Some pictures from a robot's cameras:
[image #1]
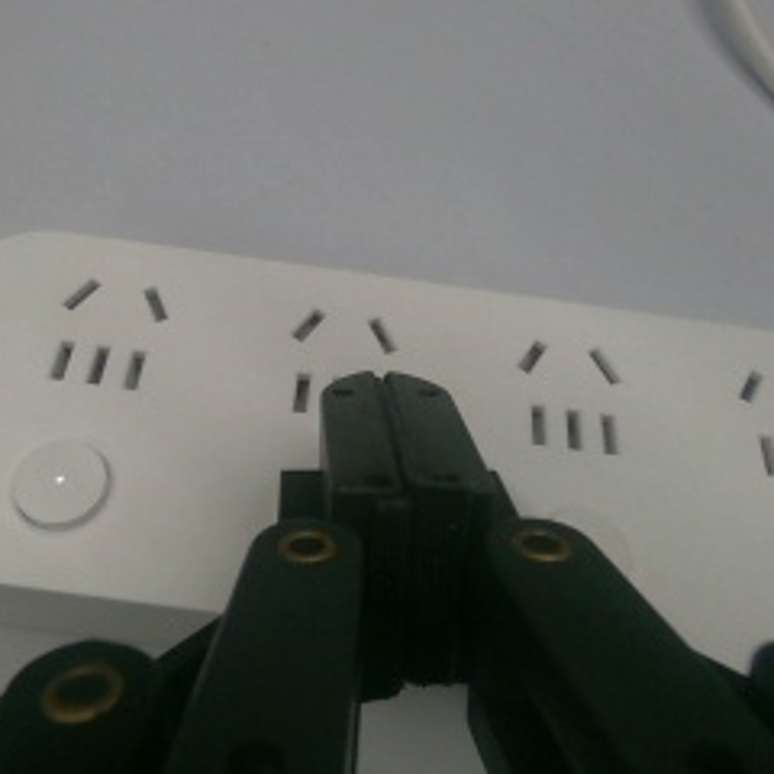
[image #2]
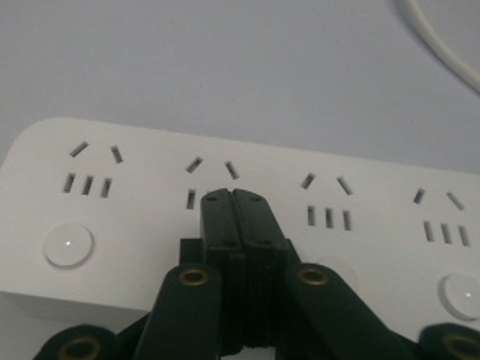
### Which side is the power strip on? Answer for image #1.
right

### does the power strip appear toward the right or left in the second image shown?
right

